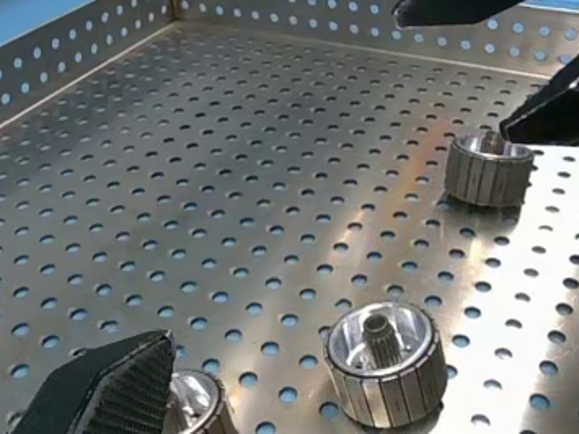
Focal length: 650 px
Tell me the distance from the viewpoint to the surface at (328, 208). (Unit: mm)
298

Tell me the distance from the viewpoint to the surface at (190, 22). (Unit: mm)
510

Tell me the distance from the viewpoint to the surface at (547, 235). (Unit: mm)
274

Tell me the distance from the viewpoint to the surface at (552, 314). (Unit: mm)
237

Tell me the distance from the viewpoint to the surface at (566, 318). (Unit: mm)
234

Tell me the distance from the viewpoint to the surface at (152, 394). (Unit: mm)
93

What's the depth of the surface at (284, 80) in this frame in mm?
411

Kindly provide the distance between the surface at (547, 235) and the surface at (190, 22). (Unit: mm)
341

